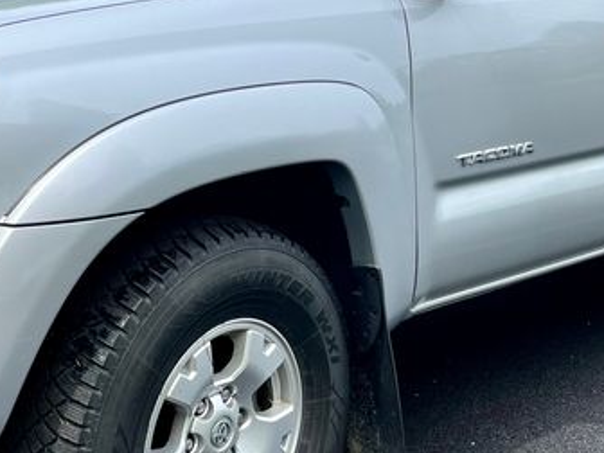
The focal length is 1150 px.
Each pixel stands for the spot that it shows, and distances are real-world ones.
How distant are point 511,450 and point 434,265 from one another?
0.87 m

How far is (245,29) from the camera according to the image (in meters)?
2.51

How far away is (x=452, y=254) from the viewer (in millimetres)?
3013

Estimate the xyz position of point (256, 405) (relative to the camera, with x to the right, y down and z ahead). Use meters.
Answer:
(-0.11, 0.40, 2.68)

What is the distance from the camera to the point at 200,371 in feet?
8.13

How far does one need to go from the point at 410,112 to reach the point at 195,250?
28.9 inches

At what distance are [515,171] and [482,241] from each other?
232 millimetres

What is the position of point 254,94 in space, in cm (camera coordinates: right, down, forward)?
(-10, -28, 246)

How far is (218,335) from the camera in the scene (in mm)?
2494

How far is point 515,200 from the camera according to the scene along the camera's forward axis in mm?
3161

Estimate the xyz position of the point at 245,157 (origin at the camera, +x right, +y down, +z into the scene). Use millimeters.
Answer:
(-120, -147, 2429)

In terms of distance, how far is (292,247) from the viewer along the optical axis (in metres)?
2.61

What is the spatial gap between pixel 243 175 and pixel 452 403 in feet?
5.59

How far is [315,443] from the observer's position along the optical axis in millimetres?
2746

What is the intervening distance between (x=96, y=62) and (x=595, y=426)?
2239 millimetres

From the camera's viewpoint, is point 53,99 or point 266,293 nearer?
point 53,99

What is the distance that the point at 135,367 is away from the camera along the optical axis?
2290 mm

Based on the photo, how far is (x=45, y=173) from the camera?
2130 millimetres

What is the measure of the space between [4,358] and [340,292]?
1.02 meters
